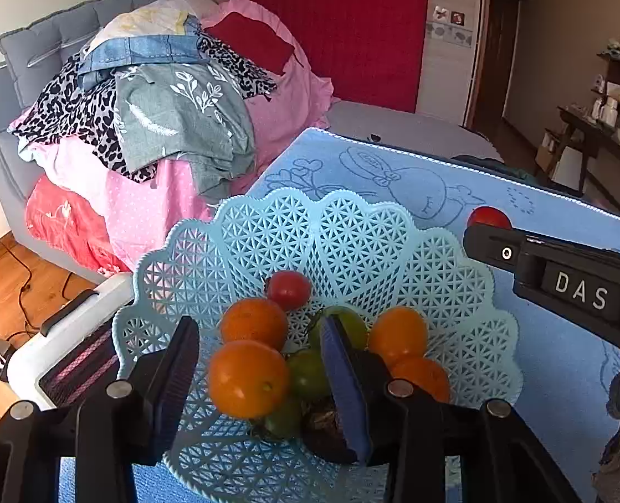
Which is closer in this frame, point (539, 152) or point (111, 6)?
point (111, 6)

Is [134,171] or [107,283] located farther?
[134,171]

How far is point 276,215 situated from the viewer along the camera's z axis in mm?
246

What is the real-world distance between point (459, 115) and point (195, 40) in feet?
9.40

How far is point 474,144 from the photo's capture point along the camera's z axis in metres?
1.77

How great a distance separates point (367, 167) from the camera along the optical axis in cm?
41.4

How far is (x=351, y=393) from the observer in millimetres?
82

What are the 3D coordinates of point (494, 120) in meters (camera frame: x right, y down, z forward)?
(2.730, -1.809, 4.155)

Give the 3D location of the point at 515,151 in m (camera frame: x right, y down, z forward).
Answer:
(2.344, -1.067, 3.219)

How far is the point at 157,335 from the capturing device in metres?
0.17

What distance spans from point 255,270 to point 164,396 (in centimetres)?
16.6

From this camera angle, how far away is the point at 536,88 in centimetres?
324.9

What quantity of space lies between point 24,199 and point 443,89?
10.967ft

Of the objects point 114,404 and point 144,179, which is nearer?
point 114,404

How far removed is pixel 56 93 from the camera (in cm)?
91.1

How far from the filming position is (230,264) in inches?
9.00

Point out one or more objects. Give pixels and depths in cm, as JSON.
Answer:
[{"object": "white heater", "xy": [70, 353], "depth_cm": 42.0}, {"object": "orange", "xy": [248, 378], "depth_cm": 13.4}, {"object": "pale blue lattice basket", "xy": [352, 237], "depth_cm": 25.3}, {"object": "red tomato", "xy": [288, 290], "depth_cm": 21.6}]

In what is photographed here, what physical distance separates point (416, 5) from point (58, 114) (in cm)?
278.2
